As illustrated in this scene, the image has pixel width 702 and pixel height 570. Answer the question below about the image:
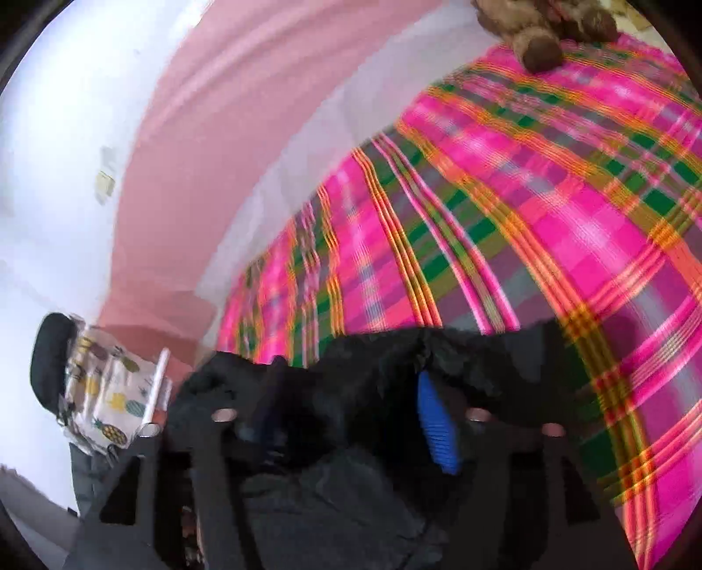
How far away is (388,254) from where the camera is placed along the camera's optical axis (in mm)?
404

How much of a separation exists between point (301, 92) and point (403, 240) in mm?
486

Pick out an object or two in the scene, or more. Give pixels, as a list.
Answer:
- pineapple-print bag [109, 407]

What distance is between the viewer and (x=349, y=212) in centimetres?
55.1

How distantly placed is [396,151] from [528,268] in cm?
42.6

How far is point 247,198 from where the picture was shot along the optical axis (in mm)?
746

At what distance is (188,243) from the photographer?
0.84m

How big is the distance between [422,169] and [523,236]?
10.47 inches

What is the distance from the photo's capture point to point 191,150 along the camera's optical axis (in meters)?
0.60

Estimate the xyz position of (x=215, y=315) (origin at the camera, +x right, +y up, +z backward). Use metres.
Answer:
(-0.623, -0.094, -1.149)

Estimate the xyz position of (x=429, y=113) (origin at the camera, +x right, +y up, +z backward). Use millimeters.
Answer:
(179, 403, -482)

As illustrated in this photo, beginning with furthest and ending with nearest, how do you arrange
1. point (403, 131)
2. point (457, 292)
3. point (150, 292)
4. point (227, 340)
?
point (150, 292) → point (227, 340) → point (403, 131) → point (457, 292)

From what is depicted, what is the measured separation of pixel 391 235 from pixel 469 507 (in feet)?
1.33

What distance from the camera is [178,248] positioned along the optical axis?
0.85 metres

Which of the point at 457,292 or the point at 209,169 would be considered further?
the point at 209,169

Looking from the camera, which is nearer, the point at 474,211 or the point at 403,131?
the point at 474,211

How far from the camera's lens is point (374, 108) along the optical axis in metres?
0.57

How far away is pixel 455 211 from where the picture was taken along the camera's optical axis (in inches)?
13.08
